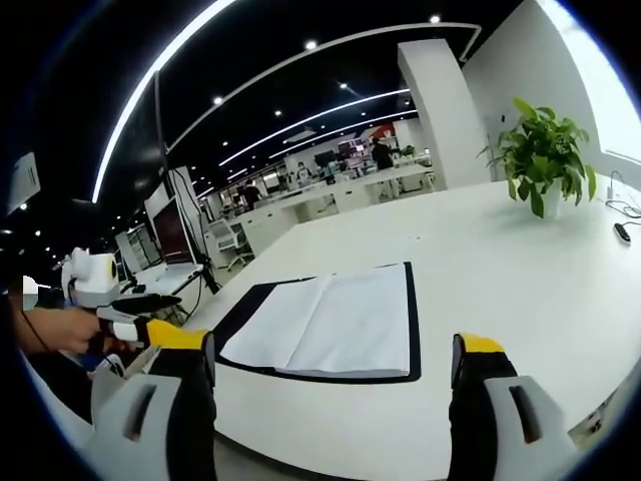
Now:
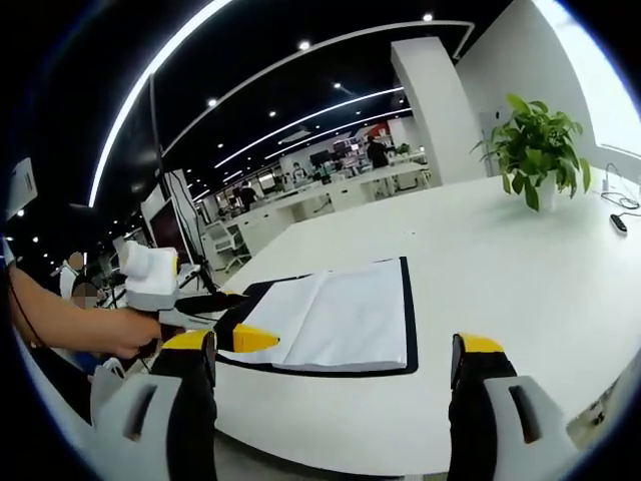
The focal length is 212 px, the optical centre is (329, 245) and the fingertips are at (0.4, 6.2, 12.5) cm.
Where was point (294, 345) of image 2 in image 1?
[297, 349]
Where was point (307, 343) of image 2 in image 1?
[311, 348]
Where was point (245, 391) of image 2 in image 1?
[247, 394]
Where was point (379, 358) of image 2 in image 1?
[382, 365]
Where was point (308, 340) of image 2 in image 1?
[312, 345]
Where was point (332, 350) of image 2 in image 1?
[335, 356]
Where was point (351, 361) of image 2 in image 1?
[354, 367]
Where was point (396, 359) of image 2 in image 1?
[399, 367]
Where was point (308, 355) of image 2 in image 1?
[312, 360]
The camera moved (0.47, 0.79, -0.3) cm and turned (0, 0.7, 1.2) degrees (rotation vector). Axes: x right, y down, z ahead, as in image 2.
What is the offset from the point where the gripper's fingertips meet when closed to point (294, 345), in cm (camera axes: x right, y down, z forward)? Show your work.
Same point in image 1: (297, 349)
Lens distortion: small
Corrected for the turn = (297, 349) rotated by (0, -0.7, -1.2) degrees = (297, 350)
Parallax in y = 350 - 345 = 5 px, too small to triangulate
Estimated depth: about 32.8 cm
Right of the camera: about -5.8 cm
Down from the camera: about 16.8 cm
Offset = (right, down, depth) - fingertips = (-5.8, 16.8, 32.8) - (0.4, 6.2, 12.5) = (-6.2, 10.6, 20.3) cm
Between the fingers? no
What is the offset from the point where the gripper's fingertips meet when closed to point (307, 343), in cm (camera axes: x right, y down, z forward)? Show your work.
Same point in image 1: (311, 348)
Lens distortion: small
Corrected for the turn = (311, 348) rotated by (0, -0.7, -1.2) degrees = (311, 348)
Parallax in y = 348 - 343 = 5 px, too small to triangulate
Estimated depth: about 32.2 cm
Right of the camera: about -3.5 cm
Down from the camera: about 16.0 cm
Offset = (right, down, depth) - fingertips = (-3.5, 16.0, 32.2) - (0.4, 6.2, 12.5) = (-3.9, 9.8, 19.7) cm
Between the fingers? no
